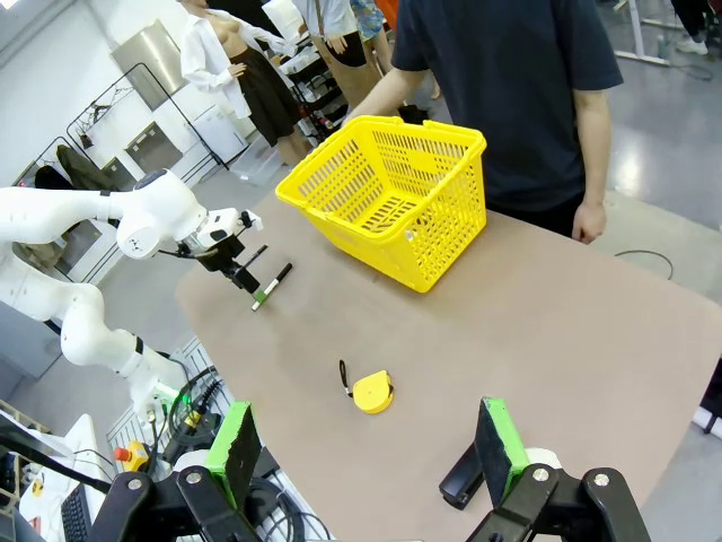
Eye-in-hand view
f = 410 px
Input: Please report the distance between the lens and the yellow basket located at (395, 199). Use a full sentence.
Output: Along the camera's viewing axis, the yellow basket located at (395, 199) is 900 millimeters out.
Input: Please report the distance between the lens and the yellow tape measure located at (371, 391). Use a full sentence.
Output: Along the camera's viewing axis, the yellow tape measure located at (371, 391) is 601 millimeters out.
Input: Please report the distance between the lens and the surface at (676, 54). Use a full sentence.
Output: Along the camera's viewing axis, the surface at (676, 54) is 2176 millimeters out.
